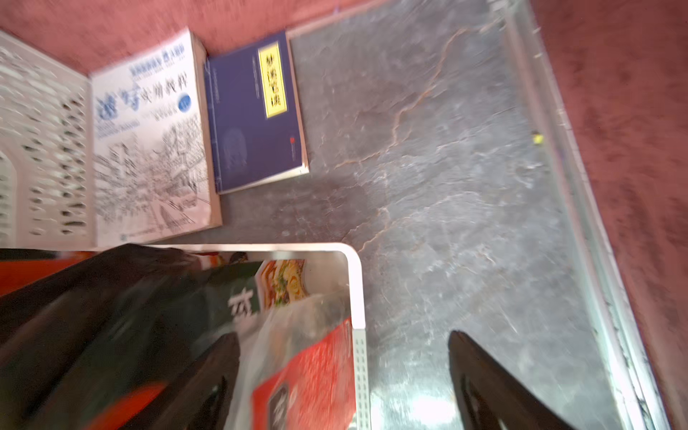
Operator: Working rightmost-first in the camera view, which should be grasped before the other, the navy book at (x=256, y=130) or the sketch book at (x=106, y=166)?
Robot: the navy book
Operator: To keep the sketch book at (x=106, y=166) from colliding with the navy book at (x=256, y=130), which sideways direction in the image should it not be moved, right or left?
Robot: right
